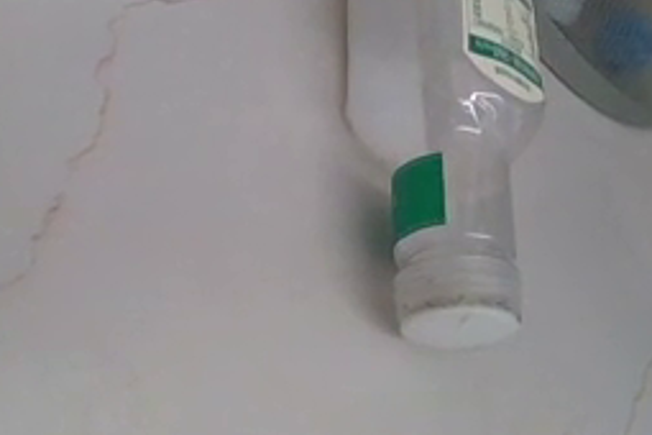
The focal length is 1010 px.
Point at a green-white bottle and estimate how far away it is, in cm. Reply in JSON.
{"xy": [458, 90], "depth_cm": 33.9}
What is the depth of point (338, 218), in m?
0.353
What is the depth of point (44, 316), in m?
0.263
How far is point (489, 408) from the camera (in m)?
0.360
